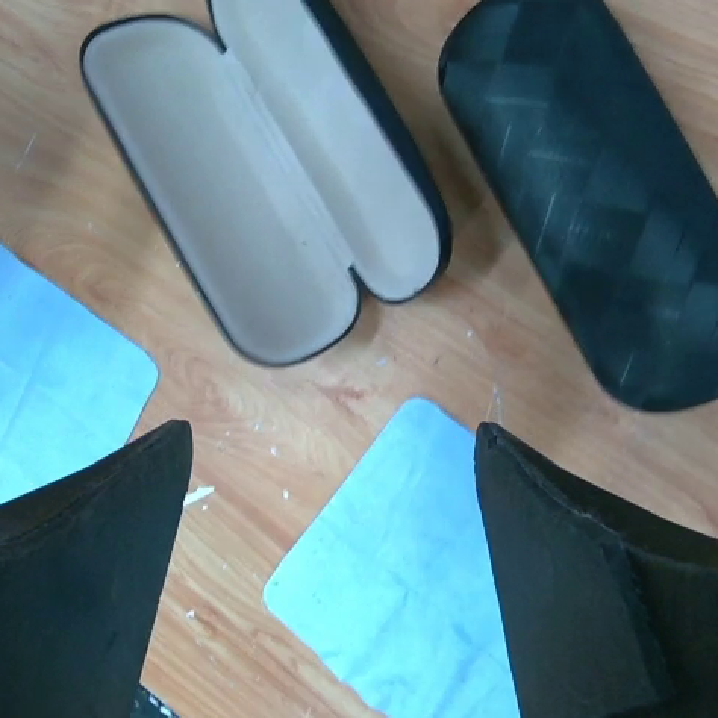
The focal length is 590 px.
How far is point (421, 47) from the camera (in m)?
0.238
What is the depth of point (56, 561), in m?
0.083
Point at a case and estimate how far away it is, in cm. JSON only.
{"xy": [277, 165], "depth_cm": 26.1}
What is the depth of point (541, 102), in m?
0.193
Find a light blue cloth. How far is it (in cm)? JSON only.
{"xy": [385, 586], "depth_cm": 27.0}
